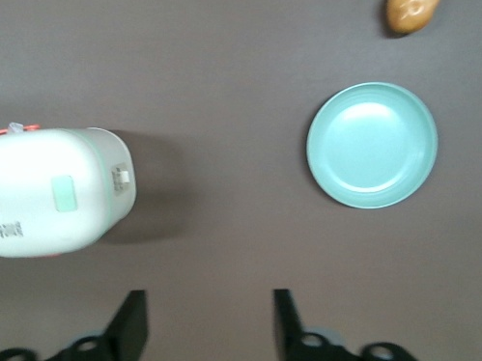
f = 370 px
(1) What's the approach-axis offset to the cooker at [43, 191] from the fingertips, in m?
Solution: 0.301 meters
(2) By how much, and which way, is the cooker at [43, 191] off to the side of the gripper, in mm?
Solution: Left by 229 millimeters
